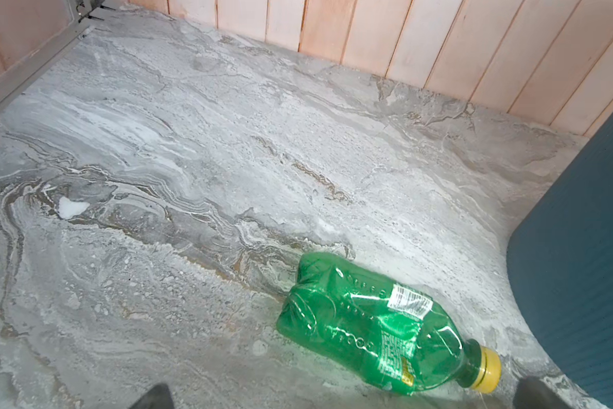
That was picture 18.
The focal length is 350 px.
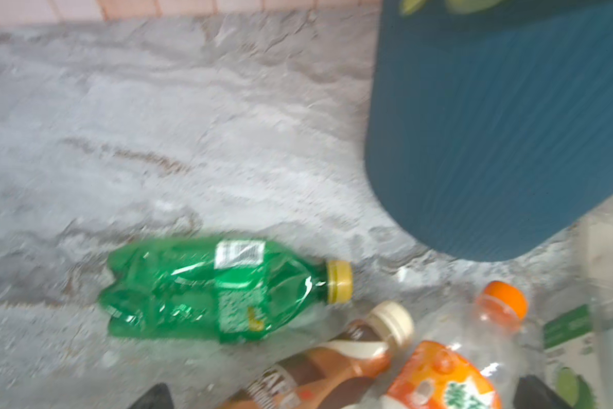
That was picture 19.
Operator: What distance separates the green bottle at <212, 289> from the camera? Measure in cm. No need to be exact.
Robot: 23 centimetres
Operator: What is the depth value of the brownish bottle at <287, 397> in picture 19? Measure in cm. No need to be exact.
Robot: 18 centimetres
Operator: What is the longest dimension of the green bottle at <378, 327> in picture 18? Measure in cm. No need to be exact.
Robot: 16 centimetres
